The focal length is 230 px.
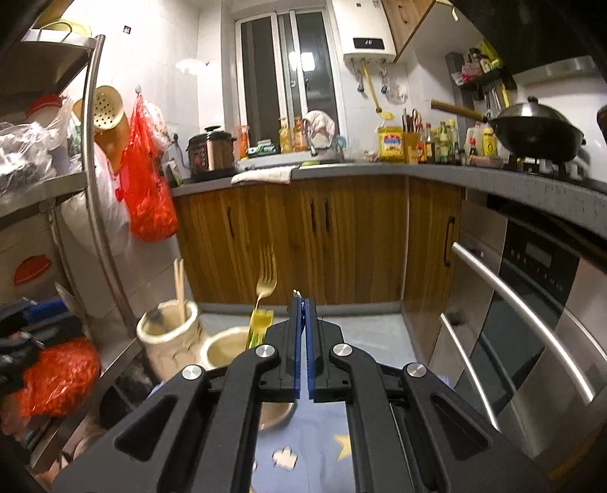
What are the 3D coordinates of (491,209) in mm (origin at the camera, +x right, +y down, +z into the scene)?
(402, -82, 366)

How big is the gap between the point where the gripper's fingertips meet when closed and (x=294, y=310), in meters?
0.02

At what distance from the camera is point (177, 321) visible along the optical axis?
268 mm

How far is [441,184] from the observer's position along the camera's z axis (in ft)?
1.96

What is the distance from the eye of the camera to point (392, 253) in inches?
41.91

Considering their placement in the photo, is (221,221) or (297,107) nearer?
(221,221)

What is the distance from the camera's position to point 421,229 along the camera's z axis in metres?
0.82

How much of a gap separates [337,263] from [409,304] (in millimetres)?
405

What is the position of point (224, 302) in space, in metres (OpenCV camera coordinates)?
(-0.448, 0.314, 1.305)

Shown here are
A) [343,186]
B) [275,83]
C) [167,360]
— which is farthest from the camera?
[275,83]

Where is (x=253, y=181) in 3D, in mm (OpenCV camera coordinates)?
(-212, -300, 1006)

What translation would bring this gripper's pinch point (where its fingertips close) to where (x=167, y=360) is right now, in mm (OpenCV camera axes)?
(-149, 88, 78)

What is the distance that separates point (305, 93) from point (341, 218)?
3.685ft

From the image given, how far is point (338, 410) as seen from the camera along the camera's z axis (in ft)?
0.83

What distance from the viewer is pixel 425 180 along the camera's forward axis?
0.72m

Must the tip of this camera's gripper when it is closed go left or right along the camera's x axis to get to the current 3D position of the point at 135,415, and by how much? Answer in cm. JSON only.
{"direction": "left", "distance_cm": 4.9}

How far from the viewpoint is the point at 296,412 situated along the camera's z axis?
257 millimetres

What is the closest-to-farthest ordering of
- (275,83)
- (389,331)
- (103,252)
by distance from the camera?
1. (103,252)
2. (389,331)
3. (275,83)

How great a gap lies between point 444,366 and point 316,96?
5.867ft

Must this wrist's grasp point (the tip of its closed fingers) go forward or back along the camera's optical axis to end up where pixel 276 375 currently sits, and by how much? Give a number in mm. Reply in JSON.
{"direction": "back", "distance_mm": 59}

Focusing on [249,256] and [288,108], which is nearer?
[249,256]

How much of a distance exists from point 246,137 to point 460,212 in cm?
154.1

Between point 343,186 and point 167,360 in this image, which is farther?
point 343,186

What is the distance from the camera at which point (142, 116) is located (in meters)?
0.76

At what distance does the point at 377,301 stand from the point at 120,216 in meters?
1.23

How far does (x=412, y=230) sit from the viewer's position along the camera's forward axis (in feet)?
3.06

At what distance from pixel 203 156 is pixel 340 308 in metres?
1.09
